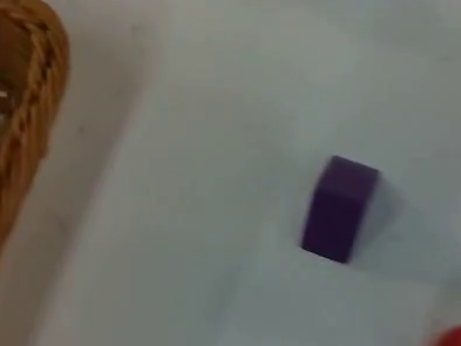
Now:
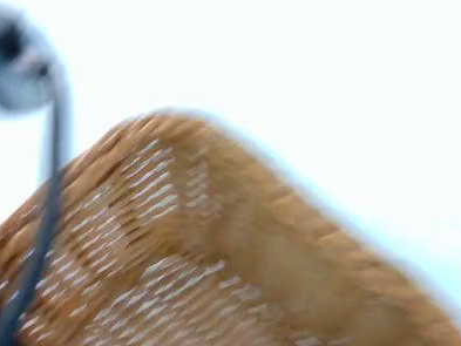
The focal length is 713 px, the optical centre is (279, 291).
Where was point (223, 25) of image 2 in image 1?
out of view
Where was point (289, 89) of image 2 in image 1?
out of view
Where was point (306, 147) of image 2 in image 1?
out of view
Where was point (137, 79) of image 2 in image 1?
out of view
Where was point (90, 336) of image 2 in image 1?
out of view
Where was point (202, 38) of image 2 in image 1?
out of view
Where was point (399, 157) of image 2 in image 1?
out of view
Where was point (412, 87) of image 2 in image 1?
out of view
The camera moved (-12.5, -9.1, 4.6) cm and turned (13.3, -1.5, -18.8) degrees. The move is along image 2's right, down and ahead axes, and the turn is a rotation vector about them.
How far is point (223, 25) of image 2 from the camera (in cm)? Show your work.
Match in image 1: out of view, so can't triangulate
Estimated depth ≈ 50.2 cm
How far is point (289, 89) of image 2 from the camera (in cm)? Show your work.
Match in image 1: out of view, so can't triangulate
Estimated depth ≈ 48.0 cm
